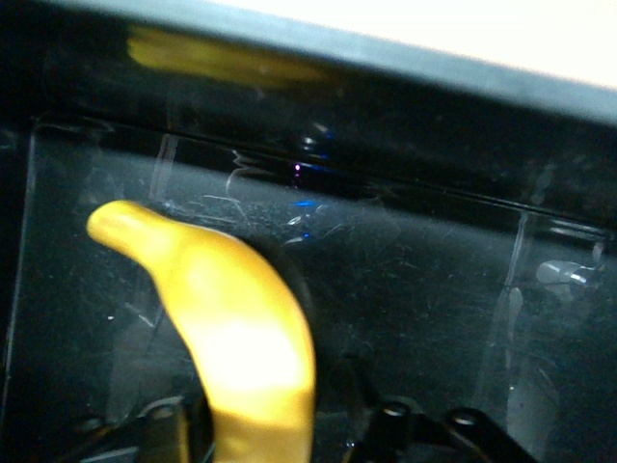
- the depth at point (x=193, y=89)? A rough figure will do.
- 11 cm.
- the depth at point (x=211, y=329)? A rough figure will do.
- 12 cm.
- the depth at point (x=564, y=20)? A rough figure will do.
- 13 cm.
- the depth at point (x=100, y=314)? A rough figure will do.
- 15 cm.
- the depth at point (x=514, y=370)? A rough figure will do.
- 15 cm.
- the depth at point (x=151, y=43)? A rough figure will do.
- 9 cm.
